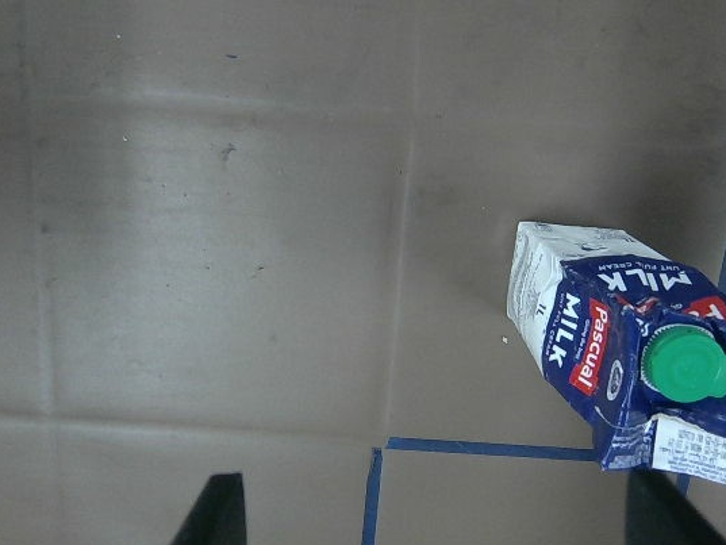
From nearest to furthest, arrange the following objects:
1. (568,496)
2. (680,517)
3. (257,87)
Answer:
(680,517), (257,87), (568,496)

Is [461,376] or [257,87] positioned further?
[461,376]

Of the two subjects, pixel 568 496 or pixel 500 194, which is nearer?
pixel 500 194

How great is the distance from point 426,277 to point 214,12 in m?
0.221

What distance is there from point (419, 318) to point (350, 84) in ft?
0.546

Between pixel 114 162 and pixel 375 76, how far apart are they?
0.598 ft

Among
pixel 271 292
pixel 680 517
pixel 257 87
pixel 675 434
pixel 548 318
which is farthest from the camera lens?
pixel 271 292

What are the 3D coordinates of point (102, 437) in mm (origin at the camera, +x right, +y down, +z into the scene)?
(-194, 123, 476)

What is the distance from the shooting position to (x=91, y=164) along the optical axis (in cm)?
42.2

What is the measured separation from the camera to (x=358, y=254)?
434 millimetres

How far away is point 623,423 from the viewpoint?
10.17 inches

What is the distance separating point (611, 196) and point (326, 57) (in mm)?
211

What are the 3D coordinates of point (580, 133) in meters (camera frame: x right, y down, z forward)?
(0.144, -0.092, 0.409)

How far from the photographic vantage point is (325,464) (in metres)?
0.477

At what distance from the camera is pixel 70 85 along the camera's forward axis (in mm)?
409

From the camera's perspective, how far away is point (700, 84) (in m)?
0.398

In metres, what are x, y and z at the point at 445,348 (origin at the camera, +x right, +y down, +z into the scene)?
(0.059, 0.054, 0.450)

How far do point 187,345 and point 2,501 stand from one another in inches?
7.83

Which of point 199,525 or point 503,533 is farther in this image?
point 503,533

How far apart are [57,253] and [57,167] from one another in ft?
0.196

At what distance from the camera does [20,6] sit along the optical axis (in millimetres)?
397

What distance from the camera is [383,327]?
0.447 meters

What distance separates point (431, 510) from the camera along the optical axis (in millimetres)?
485
